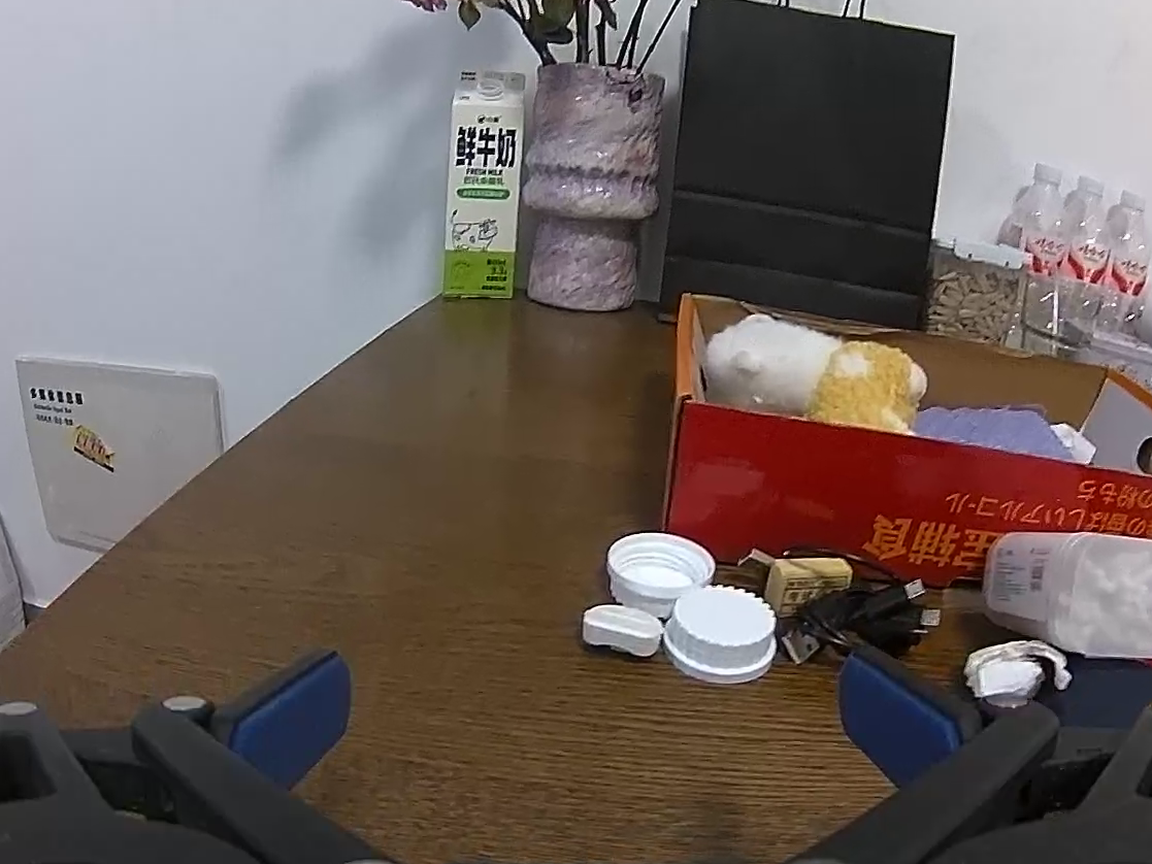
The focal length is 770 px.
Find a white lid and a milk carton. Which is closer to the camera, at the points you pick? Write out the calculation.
White lid: at (719, 634), depth ≈ 25.9 cm
Milk carton: at (485, 178), depth ≈ 71.7 cm
Comparison: 25.9 < 71.7
Answer: white lid
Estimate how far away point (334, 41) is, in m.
0.762
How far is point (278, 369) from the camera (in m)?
0.933
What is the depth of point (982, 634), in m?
0.290
